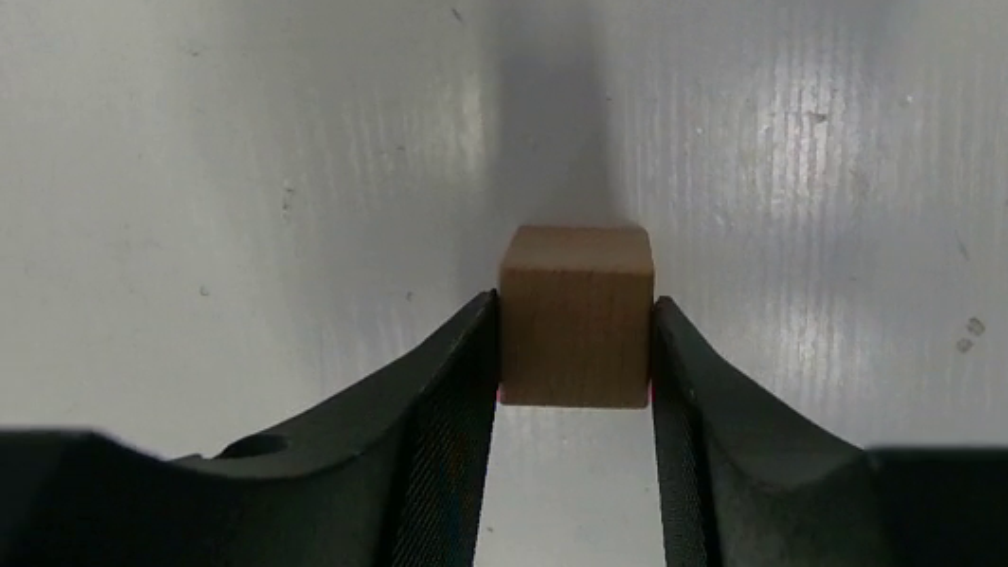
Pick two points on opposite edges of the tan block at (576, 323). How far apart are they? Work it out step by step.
True size ≈ 3.8 cm
Opposite edges: (576, 226), (576, 406)
Size in pixels = 406 - 226 = 180 px
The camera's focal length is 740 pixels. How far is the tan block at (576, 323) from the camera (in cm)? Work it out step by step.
Depth = focal length · true size / size in pixels = 740 · 3.8 / 180 = 15.6 cm
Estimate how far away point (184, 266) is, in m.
0.17
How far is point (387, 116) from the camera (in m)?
0.16
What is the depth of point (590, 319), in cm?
14.2
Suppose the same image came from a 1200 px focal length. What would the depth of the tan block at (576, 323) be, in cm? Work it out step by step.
Depth = focal length · true size / size in pixels = 1200 · 3.8 / 180 = 25.3 cm
